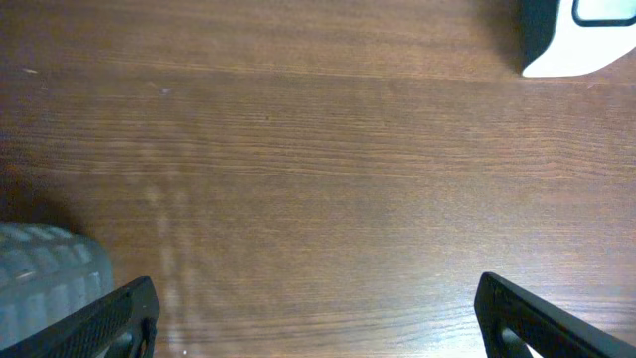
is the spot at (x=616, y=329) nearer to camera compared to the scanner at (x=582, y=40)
No.
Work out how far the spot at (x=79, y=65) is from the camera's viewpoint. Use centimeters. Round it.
32 cm.
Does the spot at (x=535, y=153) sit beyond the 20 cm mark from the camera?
Yes.
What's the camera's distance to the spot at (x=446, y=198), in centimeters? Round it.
34 cm.
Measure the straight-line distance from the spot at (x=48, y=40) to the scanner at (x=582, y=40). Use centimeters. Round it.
51 cm.
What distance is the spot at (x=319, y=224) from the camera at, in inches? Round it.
13 in.
